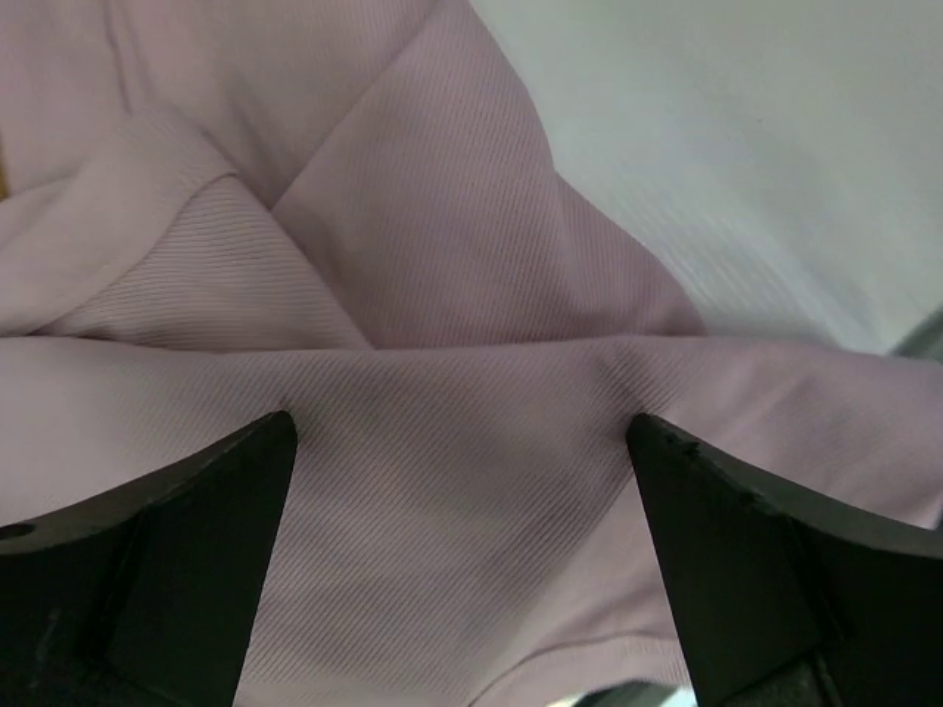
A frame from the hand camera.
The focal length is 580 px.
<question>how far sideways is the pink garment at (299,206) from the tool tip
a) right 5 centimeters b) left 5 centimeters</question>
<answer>b</answer>
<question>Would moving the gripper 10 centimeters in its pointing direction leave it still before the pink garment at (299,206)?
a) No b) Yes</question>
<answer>a</answer>
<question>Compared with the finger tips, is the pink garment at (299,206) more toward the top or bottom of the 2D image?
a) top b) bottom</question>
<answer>a</answer>
